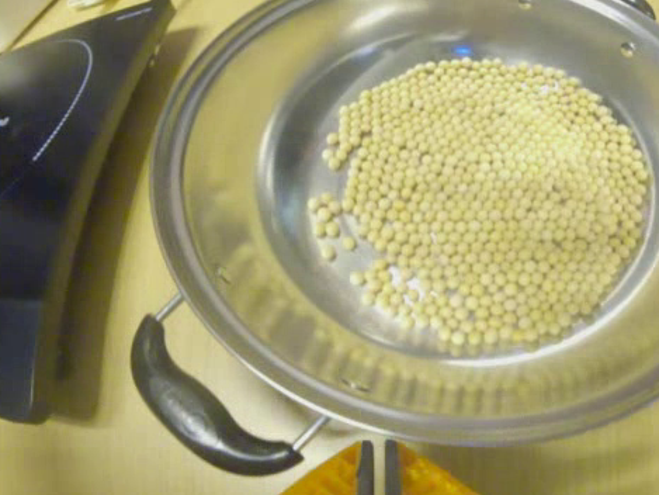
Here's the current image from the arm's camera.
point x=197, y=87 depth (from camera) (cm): 20.6
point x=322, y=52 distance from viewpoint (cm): 24.4
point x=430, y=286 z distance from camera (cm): 20.3
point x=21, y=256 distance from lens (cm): 21.4
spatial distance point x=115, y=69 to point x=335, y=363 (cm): 26.6
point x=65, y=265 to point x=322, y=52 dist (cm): 19.9
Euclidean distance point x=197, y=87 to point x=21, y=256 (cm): 14.4
